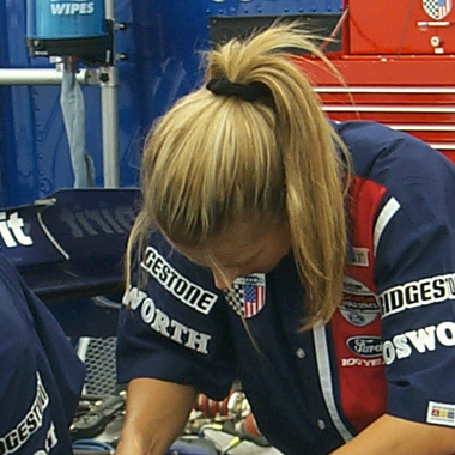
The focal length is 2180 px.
Not the pixel distance, the real one: how far is the team uniform shirt @ 380,327 from the hair tie @ 241,90? Use a full sentence.
=> The vector from the team uniform shirt @ 380,327 to the hair tie @ 241,90 has a length of 0.30 m.
How far from the camera would you say the red tool chest @ 424,98 is? Use a full sentence.
=> The camera sees the red tool chest @ 424,98 at a depth of 4.50 m.
Compute the depth of the hair tie @ 241,90 in camera coordinates. Use a full sentence.
=> Judging by eye, the hair tie @ 241,90 is 2.19 m from the camera.
